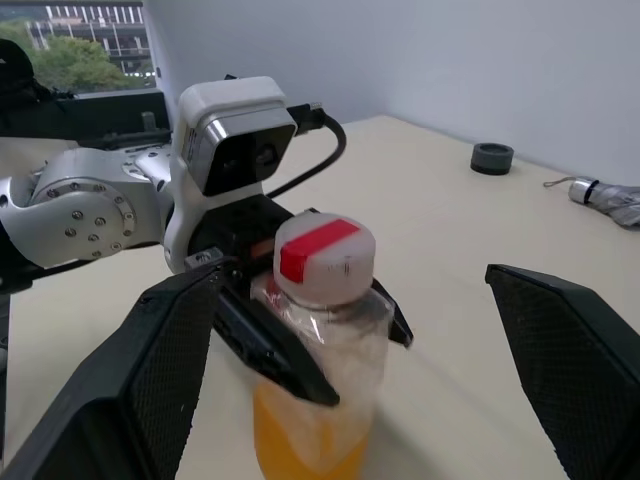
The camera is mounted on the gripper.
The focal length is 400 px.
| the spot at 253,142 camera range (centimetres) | 16.6 |
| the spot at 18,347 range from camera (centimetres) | 32.4 |
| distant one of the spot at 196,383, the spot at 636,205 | spot at 636,205 |
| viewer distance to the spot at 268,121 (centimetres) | 16.4 |
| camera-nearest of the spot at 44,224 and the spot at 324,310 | spot at 324,310 |
